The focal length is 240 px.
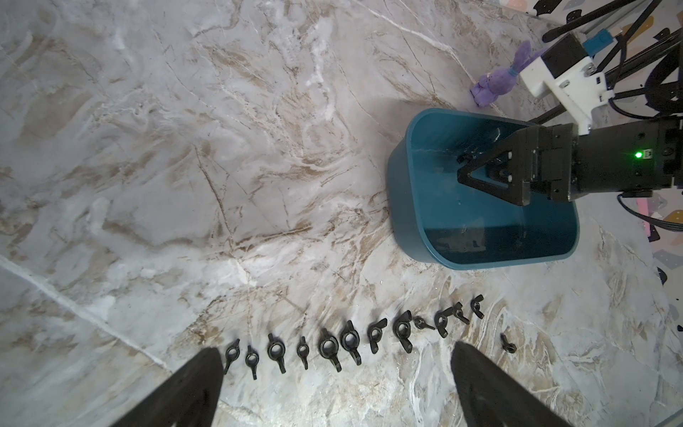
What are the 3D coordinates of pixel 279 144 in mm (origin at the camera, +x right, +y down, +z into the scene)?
(-65, -81, 267)

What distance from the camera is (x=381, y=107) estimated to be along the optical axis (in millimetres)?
321

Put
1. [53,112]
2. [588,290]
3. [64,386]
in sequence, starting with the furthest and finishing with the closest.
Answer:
1. [588,290]
2. [53,112]
3. [64,386]

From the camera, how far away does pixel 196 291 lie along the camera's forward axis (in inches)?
8.51

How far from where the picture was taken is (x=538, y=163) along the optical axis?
22.3 cm

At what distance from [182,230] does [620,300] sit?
652mm

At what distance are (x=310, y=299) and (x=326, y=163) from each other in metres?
0.144

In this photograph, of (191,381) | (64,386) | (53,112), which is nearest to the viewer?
(191,381)

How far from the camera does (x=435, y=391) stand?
10.57 inches

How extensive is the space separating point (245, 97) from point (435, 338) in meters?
0.336

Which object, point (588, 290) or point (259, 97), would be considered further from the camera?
point (588, 290)

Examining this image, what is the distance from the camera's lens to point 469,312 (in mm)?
302

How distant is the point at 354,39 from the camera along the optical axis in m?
0.329

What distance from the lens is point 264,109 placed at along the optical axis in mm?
270

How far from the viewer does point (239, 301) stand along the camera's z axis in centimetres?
22.5

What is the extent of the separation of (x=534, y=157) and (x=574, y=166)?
40 millimetres

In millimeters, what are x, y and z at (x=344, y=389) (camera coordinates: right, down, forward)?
(7, 155, 239)

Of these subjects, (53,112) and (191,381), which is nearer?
(191,381)

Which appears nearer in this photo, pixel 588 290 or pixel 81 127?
pixel 81 127

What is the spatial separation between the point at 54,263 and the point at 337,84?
319 millimetres

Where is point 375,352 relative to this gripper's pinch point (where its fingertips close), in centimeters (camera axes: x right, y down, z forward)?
(3.8, 7.1, 14.6)

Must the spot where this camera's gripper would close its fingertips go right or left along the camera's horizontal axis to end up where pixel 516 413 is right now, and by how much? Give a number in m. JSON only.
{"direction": "right", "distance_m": 0.046}

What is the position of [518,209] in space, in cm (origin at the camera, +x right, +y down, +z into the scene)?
(26.8, -1.8, 35.4)

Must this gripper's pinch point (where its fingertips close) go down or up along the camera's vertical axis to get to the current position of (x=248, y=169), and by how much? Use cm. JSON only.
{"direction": "up", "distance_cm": 10.2}

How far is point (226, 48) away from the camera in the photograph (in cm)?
26.9

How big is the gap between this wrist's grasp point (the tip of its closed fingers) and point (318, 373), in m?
0.166

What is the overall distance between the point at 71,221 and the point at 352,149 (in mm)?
271
